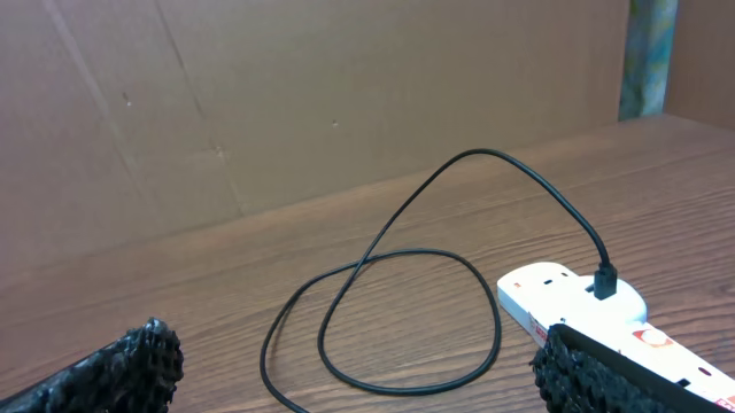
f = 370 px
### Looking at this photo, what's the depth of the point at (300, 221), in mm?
572 millimeters

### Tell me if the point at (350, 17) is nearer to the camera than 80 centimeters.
Yes

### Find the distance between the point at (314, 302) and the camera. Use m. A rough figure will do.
0.40 meters

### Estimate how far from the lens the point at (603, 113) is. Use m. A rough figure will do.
0.63 meters

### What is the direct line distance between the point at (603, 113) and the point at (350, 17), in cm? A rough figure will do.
45 centimeters

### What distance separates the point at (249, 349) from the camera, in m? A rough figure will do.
0.36 meters

